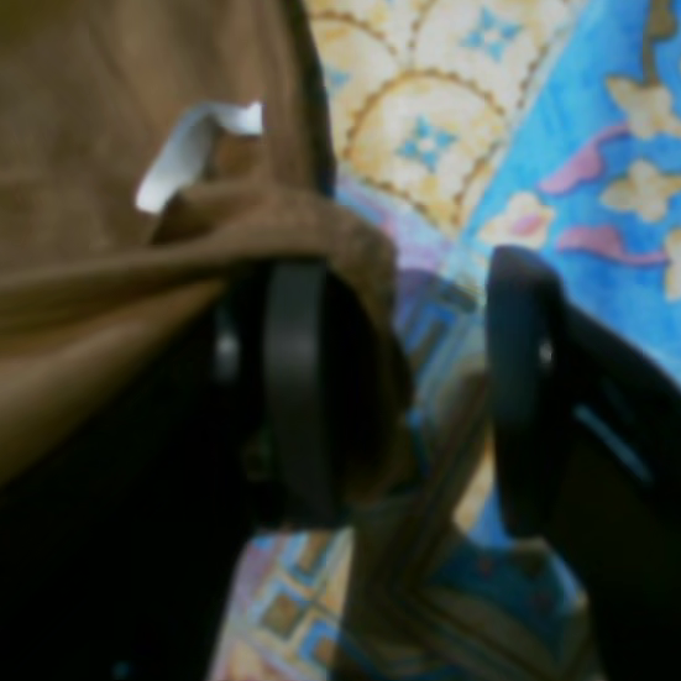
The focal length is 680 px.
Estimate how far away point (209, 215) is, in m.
0.130
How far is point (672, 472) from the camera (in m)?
0.069
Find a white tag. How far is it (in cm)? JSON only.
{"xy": [197, 150], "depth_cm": 13.4}
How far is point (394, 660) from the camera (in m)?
0.133
